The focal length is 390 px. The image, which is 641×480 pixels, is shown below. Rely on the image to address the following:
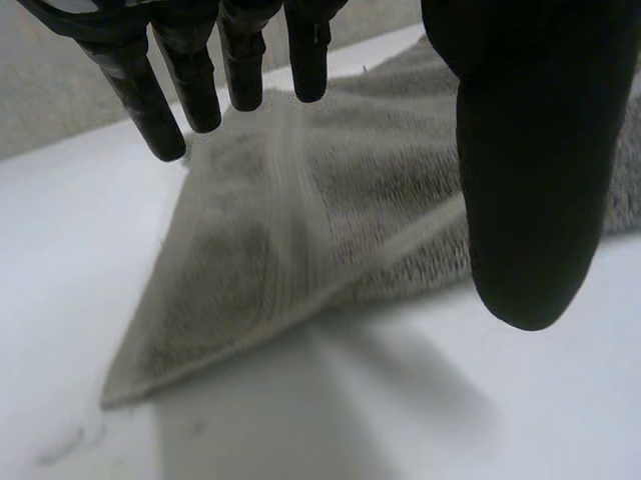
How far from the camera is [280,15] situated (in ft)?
2.097

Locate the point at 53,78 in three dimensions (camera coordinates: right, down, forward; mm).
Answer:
(-378, -233, 549)

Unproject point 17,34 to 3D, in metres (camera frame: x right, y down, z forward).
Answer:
(-0.399, -0.275, 0.513)

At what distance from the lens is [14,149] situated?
1.855ft

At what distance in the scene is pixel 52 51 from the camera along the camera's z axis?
0.536 m

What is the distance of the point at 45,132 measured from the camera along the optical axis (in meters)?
0.573

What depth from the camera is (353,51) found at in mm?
673

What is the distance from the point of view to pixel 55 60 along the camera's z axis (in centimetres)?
54.2

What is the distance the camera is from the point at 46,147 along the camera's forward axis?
56.5 cm

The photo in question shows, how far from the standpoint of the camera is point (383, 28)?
0.722 meters
